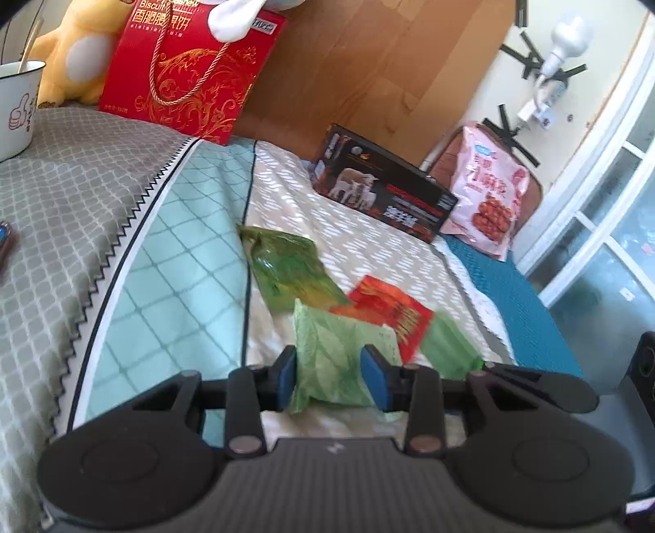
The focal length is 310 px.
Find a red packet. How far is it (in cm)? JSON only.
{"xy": [389, 316], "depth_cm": 22.7}
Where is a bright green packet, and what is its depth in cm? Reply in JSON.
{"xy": [446, 349], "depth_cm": 23.2}
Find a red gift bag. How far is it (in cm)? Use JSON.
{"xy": [184, 70], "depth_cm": 27.7}
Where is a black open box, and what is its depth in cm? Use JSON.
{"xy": [385, 193], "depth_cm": 38.8}
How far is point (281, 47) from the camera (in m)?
0.36
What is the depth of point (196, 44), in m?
0.26
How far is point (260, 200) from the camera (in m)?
0.28
